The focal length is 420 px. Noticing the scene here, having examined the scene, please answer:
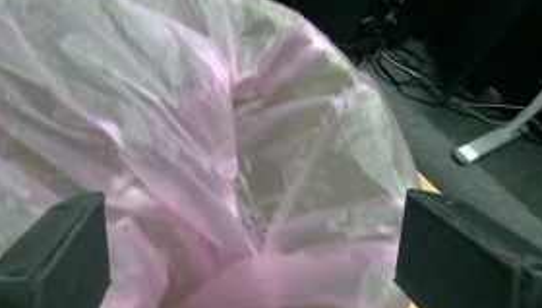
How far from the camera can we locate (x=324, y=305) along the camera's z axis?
140 mm

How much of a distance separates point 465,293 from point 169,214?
124mm

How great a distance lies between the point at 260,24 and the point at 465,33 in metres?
1.709

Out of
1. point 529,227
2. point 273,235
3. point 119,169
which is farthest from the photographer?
point 529,227

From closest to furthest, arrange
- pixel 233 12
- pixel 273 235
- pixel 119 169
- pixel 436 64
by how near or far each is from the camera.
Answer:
pixel 119 169, pixel 273 235, pixel 233 12, pixel 436 64

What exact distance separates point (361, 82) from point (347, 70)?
11 millimetres

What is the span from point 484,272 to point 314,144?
0.133 meters

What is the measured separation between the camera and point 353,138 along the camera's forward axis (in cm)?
19.3

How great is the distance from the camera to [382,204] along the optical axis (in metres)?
0.172

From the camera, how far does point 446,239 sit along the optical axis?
0.086 meters

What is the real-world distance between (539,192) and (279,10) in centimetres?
182.2

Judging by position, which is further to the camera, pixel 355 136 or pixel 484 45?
pixel 484 45

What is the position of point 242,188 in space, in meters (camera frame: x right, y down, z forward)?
(-0.015, 0.018, 0.221)

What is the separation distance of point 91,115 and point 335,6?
1639 millimetres

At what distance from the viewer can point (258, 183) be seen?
0.220 metres

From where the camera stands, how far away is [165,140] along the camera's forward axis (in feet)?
0.573

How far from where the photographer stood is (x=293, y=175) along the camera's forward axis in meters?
0.207

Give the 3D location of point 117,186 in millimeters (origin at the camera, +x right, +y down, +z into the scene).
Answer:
(-63, 13, 165)

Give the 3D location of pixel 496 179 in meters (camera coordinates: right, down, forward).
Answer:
(0.845, 0.100, 1.703)

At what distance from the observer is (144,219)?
171 millimetres

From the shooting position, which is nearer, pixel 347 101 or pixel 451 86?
pixel 347 101

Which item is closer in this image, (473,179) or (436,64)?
(473,179)

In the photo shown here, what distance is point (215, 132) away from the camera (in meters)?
0.195
